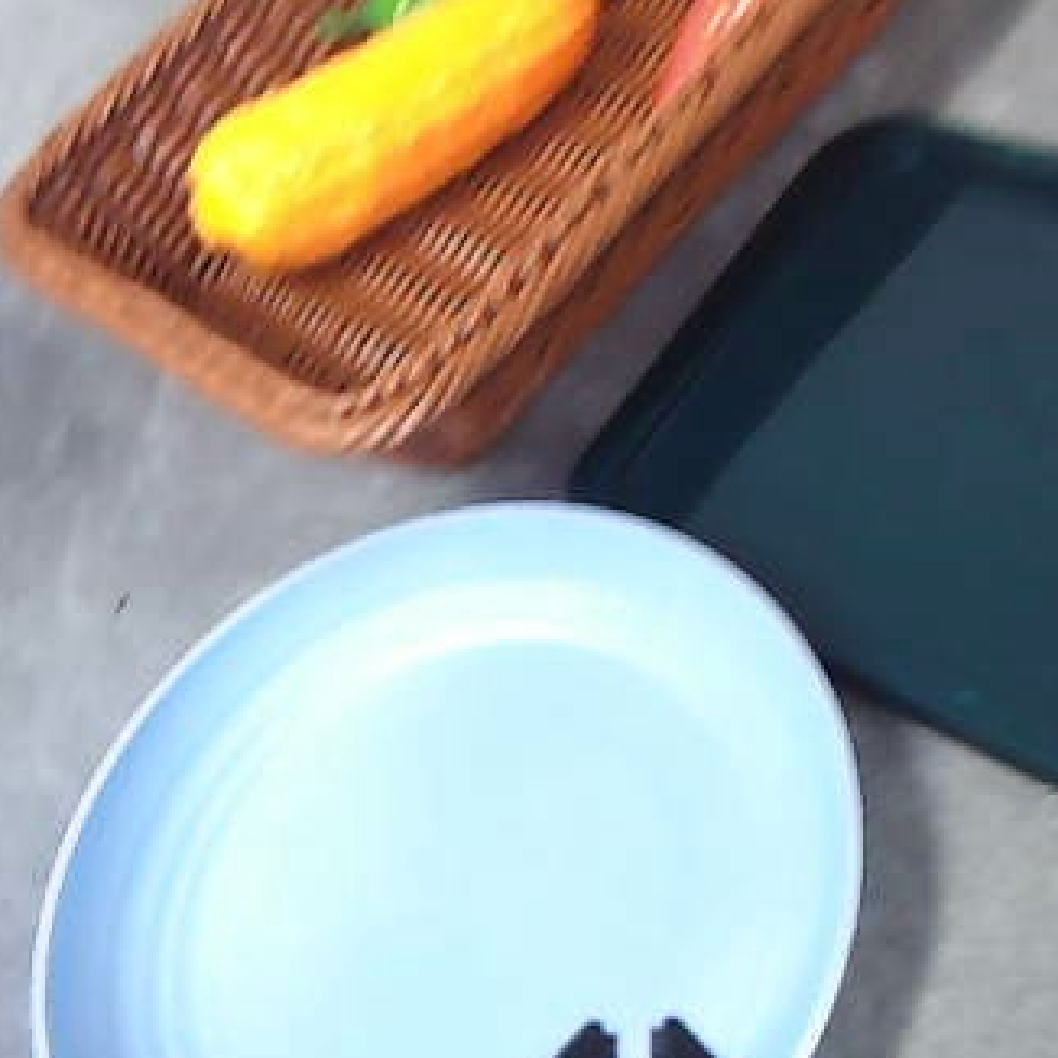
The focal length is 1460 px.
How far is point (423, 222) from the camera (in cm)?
46.1
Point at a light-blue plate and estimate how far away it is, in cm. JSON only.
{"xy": [494, 783], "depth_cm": 36.6}
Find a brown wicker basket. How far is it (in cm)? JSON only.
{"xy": [504, 303], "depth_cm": 36.1}
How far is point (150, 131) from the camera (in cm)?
46.3
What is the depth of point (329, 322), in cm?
45.2
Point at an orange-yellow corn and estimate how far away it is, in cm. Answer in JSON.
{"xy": [316, 163], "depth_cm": 42.6}
